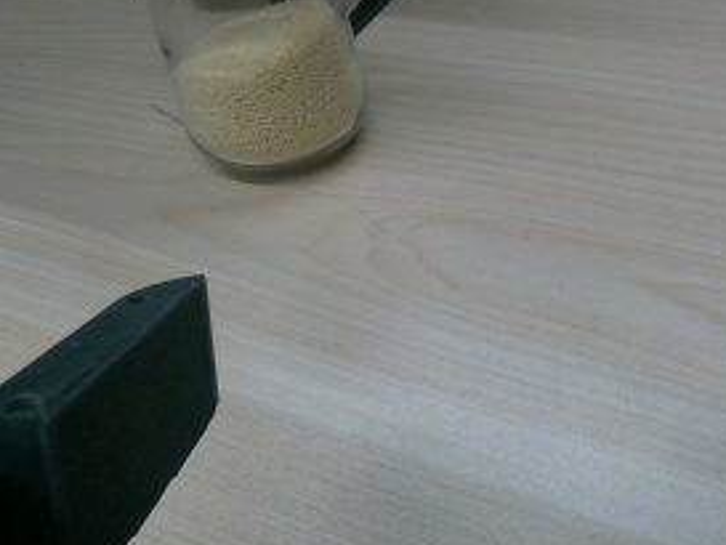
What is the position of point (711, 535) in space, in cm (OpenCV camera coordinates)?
(9.0, 6.9, 14.1)

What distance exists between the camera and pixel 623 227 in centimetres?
22.3

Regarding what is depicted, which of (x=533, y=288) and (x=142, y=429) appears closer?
(x=142, y=429)

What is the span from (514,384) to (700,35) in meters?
0.27

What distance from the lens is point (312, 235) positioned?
246 millimetres

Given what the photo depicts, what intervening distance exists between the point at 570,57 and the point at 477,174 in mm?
124

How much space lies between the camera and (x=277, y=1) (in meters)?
0.23

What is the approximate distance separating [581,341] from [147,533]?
0.14 meters

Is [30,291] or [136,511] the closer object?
[136,511]

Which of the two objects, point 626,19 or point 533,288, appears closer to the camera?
point 533,288

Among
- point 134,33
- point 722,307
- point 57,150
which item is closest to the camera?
point 722,307

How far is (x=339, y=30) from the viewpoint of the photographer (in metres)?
0.26

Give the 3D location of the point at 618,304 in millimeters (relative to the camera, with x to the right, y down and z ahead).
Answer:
(91, 11, 197)

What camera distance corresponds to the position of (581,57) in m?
0.32

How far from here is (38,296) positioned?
24.1 centimetres

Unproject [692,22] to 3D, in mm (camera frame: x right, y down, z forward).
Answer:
(206, -156, 334)

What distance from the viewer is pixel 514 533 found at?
0.496 feet

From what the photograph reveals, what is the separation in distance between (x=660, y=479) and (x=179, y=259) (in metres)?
0.19

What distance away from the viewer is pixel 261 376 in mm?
199

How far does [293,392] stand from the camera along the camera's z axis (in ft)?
0.63

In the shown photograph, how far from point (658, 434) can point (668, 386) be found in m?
0.02

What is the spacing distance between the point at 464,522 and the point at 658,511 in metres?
0.05

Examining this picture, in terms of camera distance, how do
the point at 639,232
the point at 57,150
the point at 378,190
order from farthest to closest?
the point at 57,150
the point at 378,190
the point at 639,232
